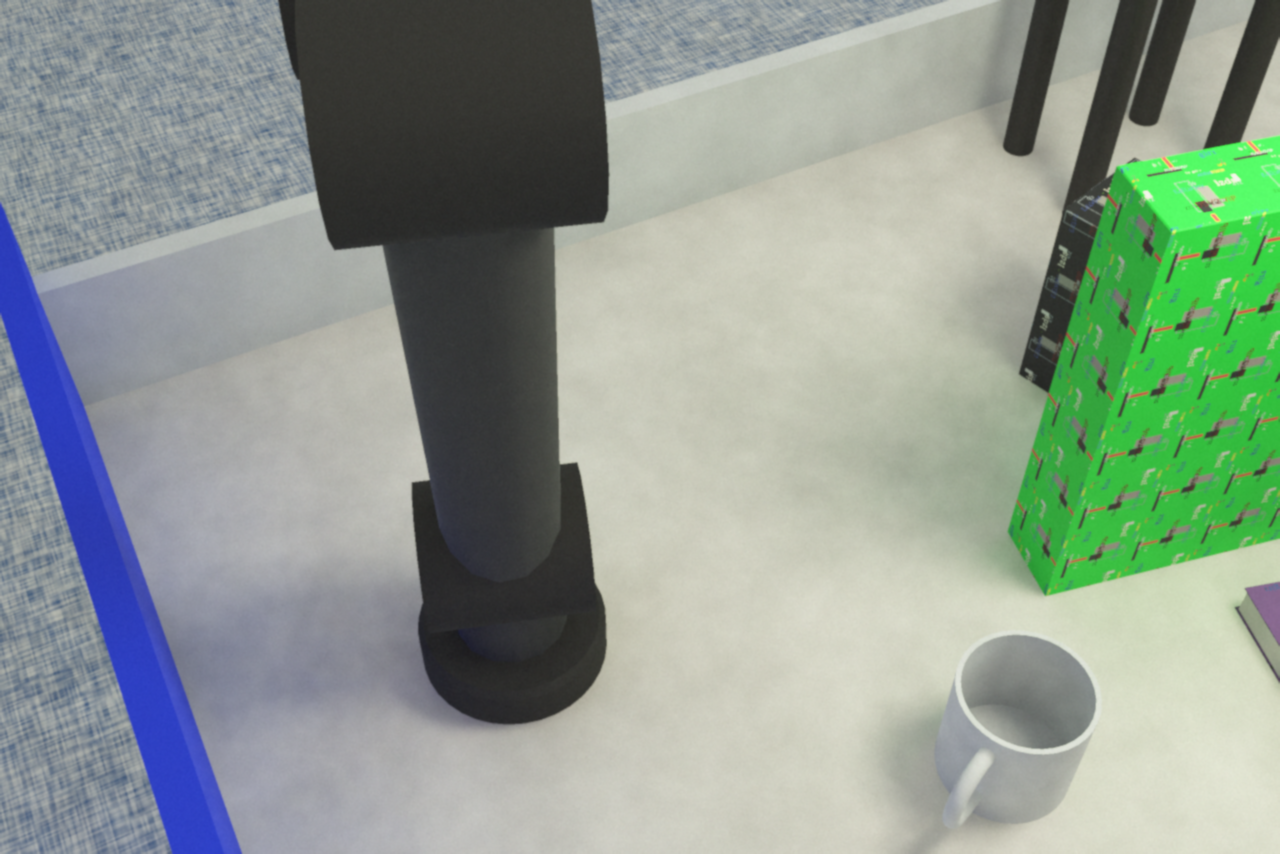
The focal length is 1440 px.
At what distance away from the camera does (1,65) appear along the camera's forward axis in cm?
250.8

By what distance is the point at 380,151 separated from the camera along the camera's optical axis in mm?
469

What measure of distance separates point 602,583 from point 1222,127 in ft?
2.169

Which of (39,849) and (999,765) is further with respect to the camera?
(39,849)

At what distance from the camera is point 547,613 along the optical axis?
2.729 feet

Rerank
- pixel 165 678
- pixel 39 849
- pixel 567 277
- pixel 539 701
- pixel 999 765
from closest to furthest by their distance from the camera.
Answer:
1. pixel 165 678
2. pixel 999 765
3. pixel 539 701
4. pixel 567 277
5. pixel 39 849

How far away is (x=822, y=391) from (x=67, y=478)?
0.541 metres

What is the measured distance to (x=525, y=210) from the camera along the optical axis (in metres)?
0.496

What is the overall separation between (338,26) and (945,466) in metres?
0.663

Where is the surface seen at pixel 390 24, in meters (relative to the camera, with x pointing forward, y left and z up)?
(0.469, 0.081, 0.131)

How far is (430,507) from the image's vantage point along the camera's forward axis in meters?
0.811

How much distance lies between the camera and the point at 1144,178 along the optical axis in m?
0.752

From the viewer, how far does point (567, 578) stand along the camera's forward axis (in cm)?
81.1

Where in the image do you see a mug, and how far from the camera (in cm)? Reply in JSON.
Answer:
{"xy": [1021, 711], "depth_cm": 88.8}

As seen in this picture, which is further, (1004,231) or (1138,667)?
(1004,231)

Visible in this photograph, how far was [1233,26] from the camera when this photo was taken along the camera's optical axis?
1415 mm

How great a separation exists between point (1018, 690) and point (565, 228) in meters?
0.528

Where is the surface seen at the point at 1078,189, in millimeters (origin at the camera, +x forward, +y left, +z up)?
(1187, -361, 195)
